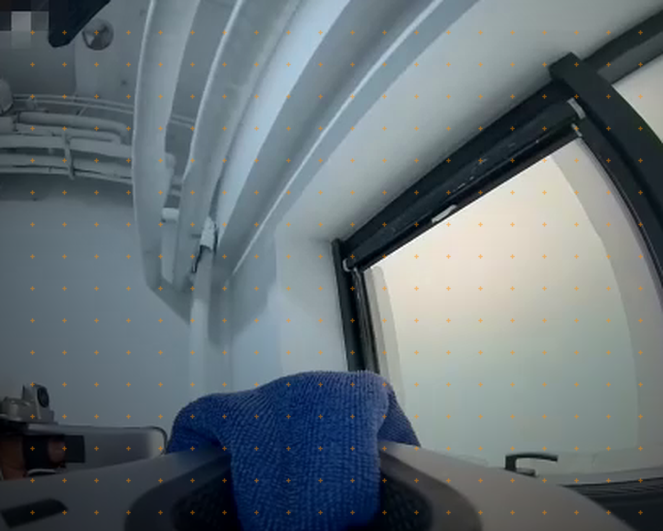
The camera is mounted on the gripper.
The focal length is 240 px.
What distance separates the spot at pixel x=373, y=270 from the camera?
98.4cm, roughly.
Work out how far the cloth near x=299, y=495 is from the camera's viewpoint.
The cloth near x=299, y=495 sits about 5.6cm away.
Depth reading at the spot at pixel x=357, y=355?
The spot at pixel x=357, y=355 sits about 82.1cm away.
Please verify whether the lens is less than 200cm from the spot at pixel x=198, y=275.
yes
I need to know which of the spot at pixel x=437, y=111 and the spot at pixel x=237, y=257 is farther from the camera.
That's the spot at pixel x=237, y=257.
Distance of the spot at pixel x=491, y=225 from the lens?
The depth is 63.6cm.
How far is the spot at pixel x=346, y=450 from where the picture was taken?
Roughly 6.7cm.
